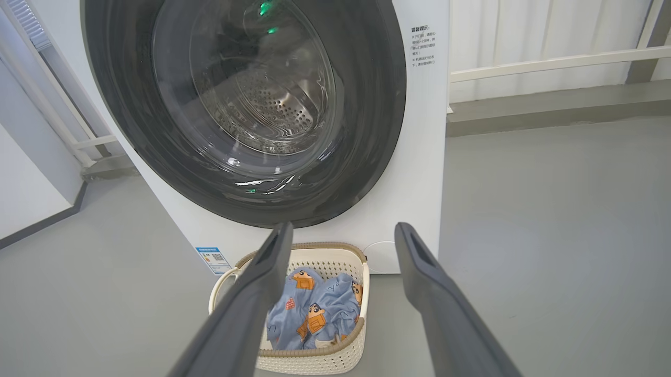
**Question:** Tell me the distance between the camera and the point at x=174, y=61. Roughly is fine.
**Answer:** 39 centimetres

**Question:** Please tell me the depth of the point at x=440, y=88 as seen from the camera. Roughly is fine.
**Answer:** 34 centimetres

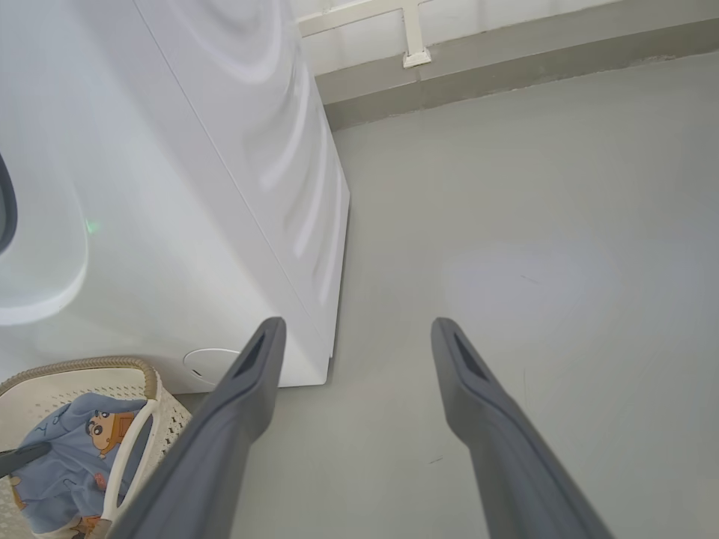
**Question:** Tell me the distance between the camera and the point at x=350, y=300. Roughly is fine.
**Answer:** 55 centimetres

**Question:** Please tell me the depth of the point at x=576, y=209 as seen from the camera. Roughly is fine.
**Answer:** 56 centimetres

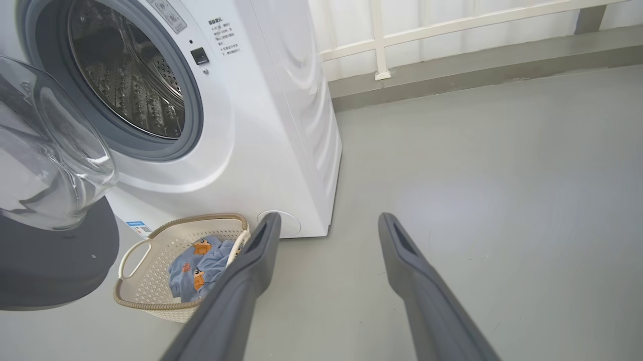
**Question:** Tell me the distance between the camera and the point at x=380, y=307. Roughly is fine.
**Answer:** 45 centimetres

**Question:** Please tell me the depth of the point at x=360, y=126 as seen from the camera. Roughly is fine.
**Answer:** 98 centimetres

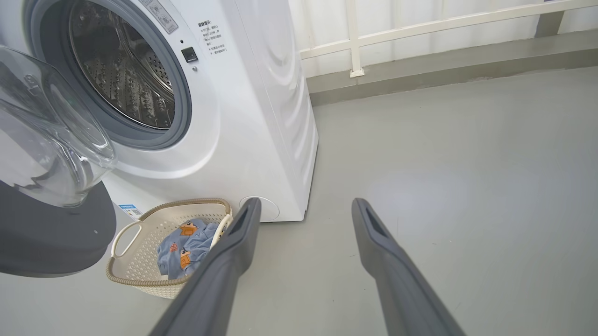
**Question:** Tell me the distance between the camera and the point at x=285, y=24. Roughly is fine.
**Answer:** 55 centimetres

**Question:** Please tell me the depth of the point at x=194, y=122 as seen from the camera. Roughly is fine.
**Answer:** 46 centimetres

